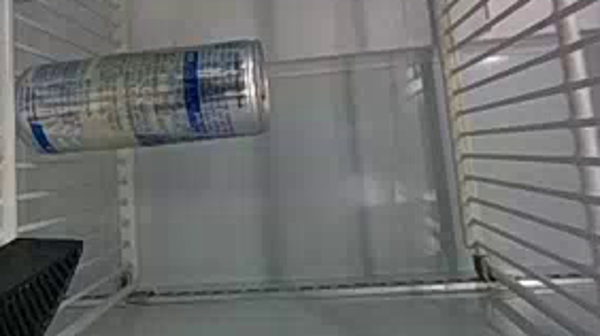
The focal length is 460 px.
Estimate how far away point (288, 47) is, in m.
0.402
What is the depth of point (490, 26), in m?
0.295
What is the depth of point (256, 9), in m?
0.409
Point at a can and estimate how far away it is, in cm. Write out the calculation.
Pixel: (184, 94)
Endpoints: (18, 111), (266, 86)
Size in pixels = sqrt((266 - 18)^2 + (111 - 86)^2) = 249 px
Actual size: about 13.1 cm
Distance = focal length * actual size / size in pixels = 460 * 13.1 / 249 = 24.2 cm
